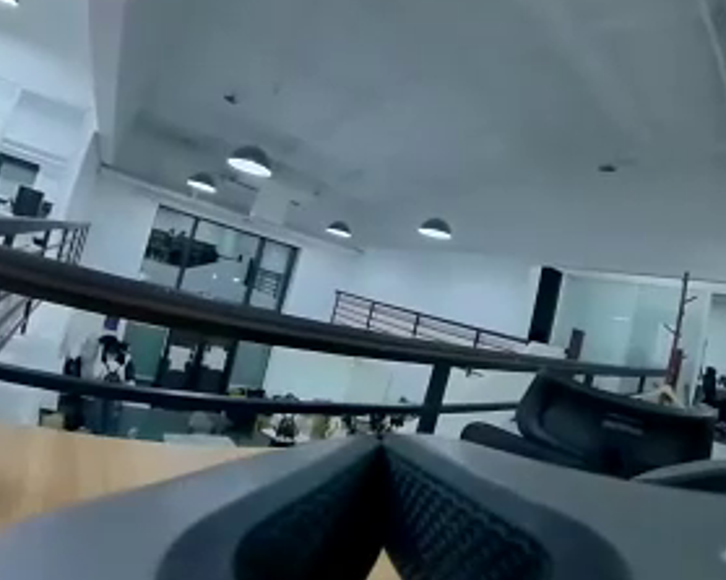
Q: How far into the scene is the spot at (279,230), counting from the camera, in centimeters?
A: 646.6
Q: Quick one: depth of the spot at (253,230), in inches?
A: 249.1
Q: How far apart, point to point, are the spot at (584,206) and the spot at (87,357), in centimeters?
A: 795.1
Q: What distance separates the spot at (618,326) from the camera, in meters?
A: 5.051
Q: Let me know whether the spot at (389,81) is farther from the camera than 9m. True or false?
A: False.
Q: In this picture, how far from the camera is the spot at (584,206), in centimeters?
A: 475.1
